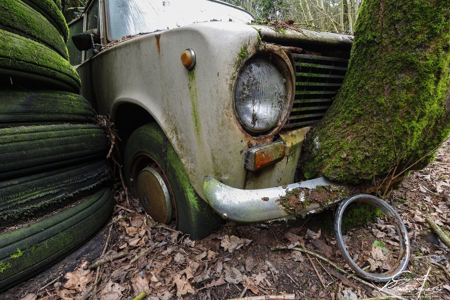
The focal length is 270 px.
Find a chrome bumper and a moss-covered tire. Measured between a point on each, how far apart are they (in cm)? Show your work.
Chrome bumper: pixel (255, 200), depth ≈ 60.5 cm
Moss-covered tire: pixel (174, 182), depth ≈ 77.5 cm
Difference across the image ≈ 21.0 cm
Depth difference = 77.5 − 60.5 = 17.0 cm
Straight-line distance = √(difference across the image² + depth difference²) = √(21.0² + 17.0²) = 27.0 cm
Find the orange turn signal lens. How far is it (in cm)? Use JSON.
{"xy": [264, 155], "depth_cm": 65.0}
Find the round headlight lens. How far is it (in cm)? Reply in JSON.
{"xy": [259, 95], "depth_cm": 64.0}
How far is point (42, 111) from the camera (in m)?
0.74
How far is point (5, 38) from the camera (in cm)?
65.7
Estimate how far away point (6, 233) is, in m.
0.65
